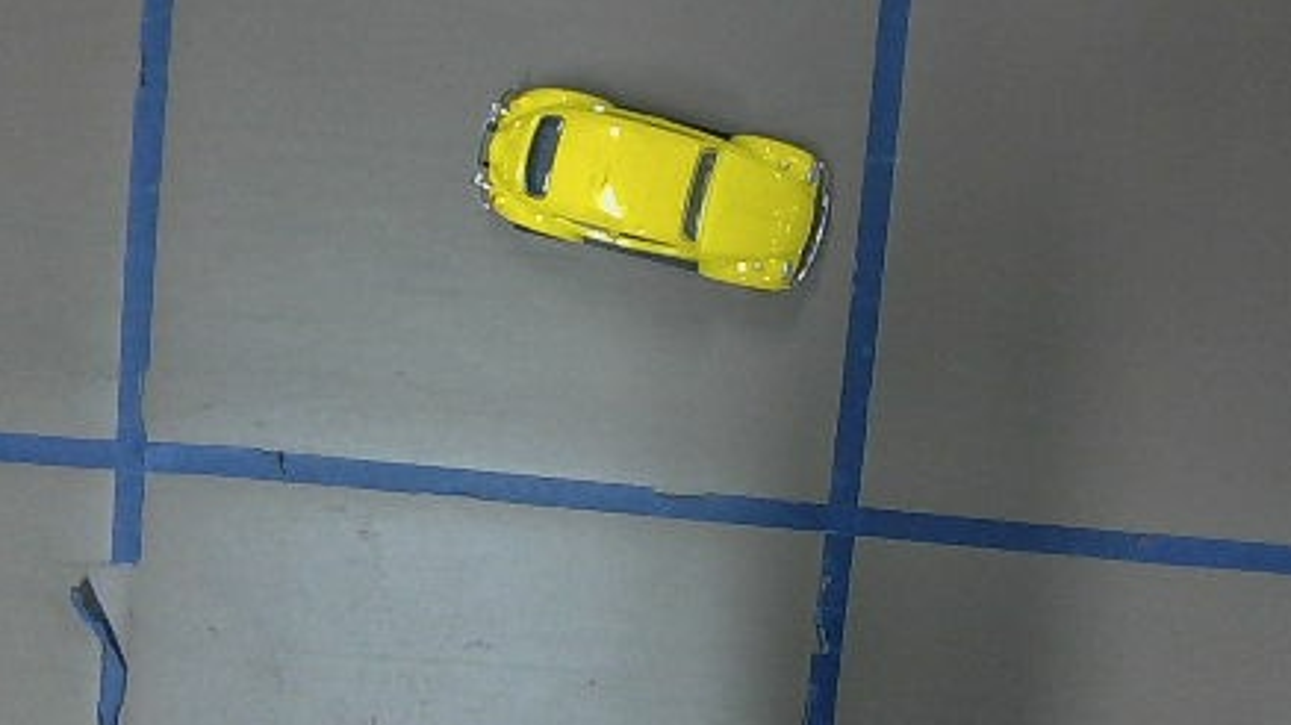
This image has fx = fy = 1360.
**Please work out how wide the yellow beetle car is. Tell me briefly.**
Just about 4.3 cm.

**From the image, estimate how long the yellow beetle car really is. Tell me briefly.**
11.3 cm end to end.

**Distance of the yellow beetle car from the lens? Tell me briefly.**
I'd say 42.7 cm.

